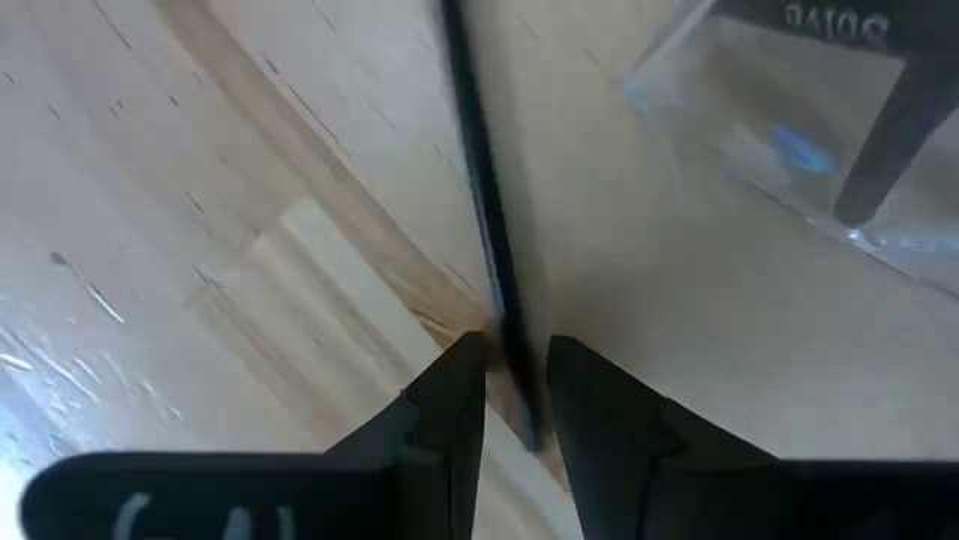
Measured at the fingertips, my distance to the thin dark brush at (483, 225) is 32mm.
